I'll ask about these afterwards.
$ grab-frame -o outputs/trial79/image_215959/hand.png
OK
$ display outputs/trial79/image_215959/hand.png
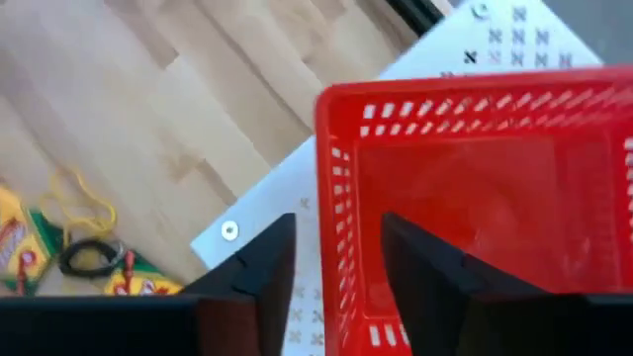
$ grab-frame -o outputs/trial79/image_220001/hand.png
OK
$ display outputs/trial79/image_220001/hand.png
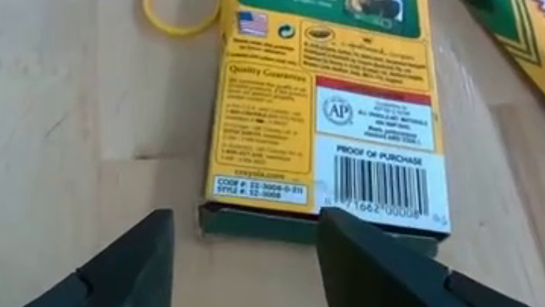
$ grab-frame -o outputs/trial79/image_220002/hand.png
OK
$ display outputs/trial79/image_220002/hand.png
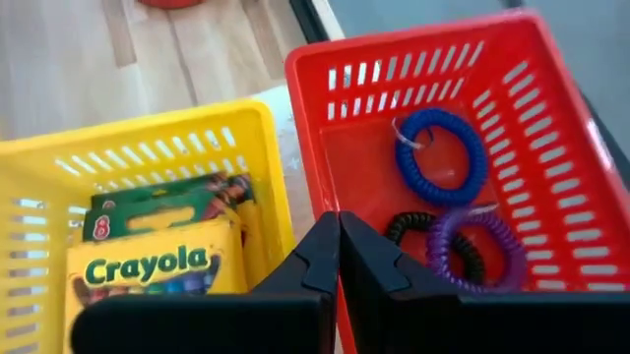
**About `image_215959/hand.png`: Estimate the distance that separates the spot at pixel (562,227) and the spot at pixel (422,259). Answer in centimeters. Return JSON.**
{"estimate_cm": 10.5}

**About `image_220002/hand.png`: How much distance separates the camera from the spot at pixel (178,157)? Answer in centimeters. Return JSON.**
{"estimate_cm": 14.6}

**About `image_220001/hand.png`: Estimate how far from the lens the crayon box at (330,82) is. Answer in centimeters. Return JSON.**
{"estimate_cm": 15.2}

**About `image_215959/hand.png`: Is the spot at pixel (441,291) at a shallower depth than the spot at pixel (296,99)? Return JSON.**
{"estimate": true}

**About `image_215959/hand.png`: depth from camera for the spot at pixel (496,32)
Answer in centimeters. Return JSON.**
{"estimate_cm": 16.1}

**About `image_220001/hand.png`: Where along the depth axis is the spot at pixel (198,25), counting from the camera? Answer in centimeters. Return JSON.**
{"estimate_cm": 16.4}

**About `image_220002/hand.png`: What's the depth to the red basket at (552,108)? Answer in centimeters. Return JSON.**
{"estimate_cm": 18.5}

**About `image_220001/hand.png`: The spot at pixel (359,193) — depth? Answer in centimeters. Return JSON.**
{"estimate_cm": 14.0}

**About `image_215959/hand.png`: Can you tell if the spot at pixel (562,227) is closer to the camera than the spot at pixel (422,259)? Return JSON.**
{"estimate": false}

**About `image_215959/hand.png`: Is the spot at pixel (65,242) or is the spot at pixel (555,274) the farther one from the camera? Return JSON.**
{"estimate": "spot at pixel (65,242)"}

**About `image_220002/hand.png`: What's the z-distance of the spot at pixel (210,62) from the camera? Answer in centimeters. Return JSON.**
{"estimate_cm": 35.1}

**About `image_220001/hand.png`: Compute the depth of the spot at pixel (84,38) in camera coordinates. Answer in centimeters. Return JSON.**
{"estimate_cm": 15.3}

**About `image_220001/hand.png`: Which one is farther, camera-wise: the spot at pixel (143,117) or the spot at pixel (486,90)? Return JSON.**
{"estimate": "spot at pixel (486,90)"}

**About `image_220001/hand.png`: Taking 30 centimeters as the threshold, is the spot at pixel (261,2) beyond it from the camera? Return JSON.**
{"estimate": false}

